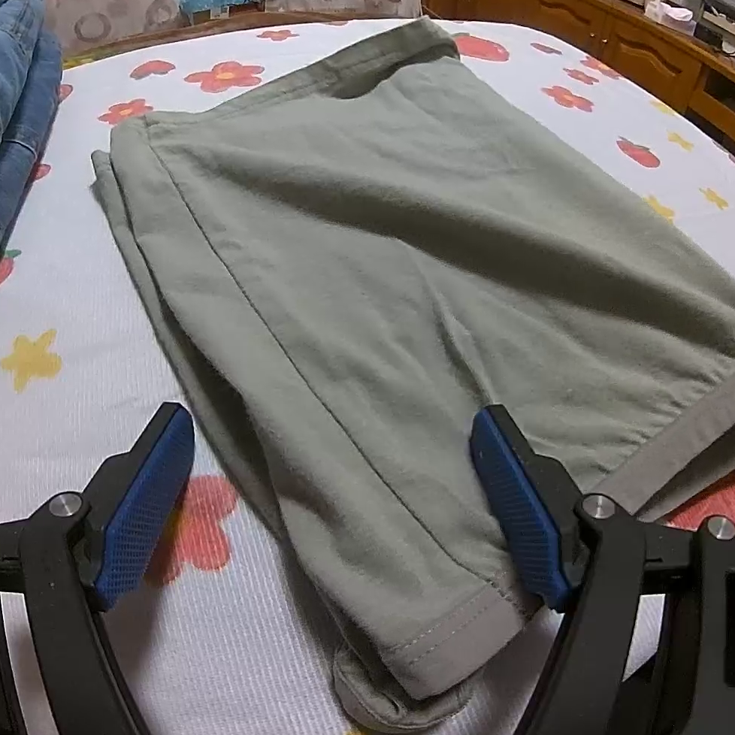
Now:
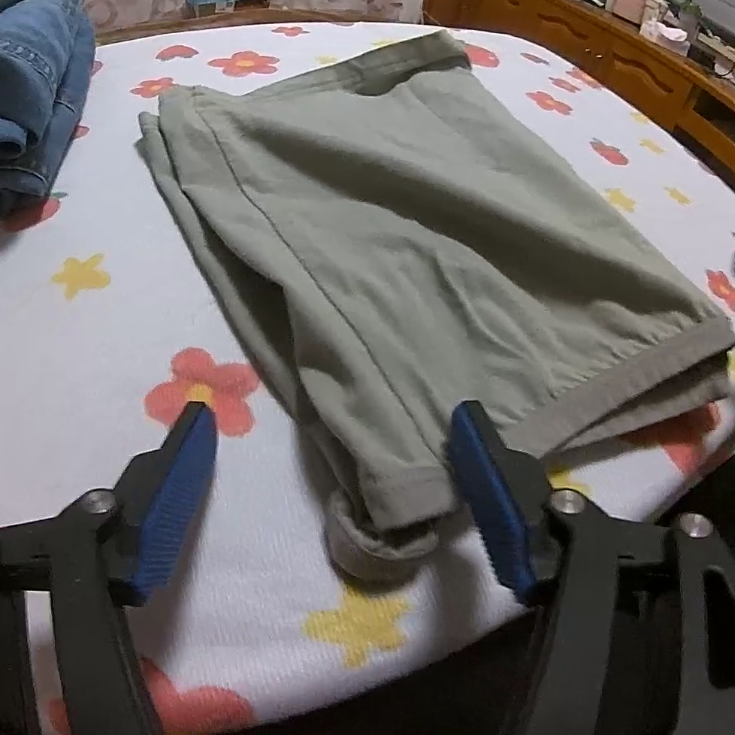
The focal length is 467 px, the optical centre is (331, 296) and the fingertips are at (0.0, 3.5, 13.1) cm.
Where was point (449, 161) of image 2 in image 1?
[446, 169]
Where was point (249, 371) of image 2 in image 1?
[224, 485]
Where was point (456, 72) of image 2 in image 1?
[443, 62]
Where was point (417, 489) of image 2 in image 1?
[445, 647]
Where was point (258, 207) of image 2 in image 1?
[221, 259]
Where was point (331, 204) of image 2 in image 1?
[308, 247]
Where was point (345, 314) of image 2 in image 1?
[331, 409]
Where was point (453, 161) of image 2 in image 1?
[452, 170]
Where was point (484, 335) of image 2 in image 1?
[506, 402]
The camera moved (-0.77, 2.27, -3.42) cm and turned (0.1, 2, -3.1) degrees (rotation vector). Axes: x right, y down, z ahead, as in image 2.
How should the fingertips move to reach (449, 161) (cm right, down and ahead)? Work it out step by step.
Same point in image 1: (446, 169)
Lens distortion: too large to triangulate
Depth: about 20.0 cm
Right of the camera: about 5.3 cm
Down from the camera: about -6.1 cm
Offset = (right, down, depth) - fingertips = (5.3, -6.1, 20.0) - (0.0, 3.5, 13.1) = (5.3, -9.6, 6.9) cm
Between the fingers? no
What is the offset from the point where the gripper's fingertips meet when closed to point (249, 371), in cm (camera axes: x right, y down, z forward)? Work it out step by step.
Same point in image 1: (224, 485)
Lens distortion: too large to triangulate
Depth: about 14.0 cm
Right of the camera = (x - centre x) * depth / focal length = (249 - 331) * 14.0 / 467 = -2.5 cm
Down from the camera = (y - centre y) * depth / focal length = (371 - 296) * 14.0 / 467 = 2.2 cm
Offset = (right, down, depth) - fingertips = (-2.5, 2.2, 14.0) - (0.0, 3.5, 13.1) = (-2.5, -1.3, 0.9) cm
Between the fingers? maybe
